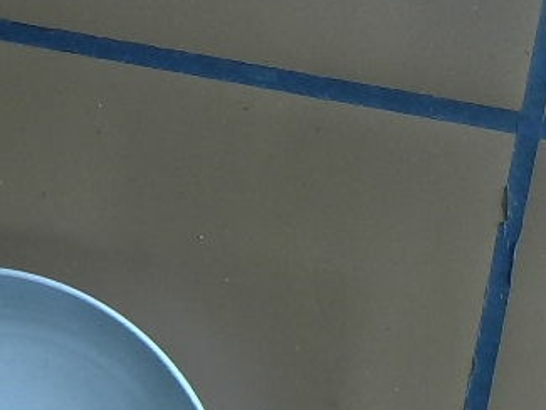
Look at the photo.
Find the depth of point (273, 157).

approximately 35.7 centimeters

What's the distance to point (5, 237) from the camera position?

approximately 37.9 centimeters

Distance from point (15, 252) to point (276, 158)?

approximately 12.8 centimeters

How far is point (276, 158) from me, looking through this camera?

approximately 35.7 centimeters

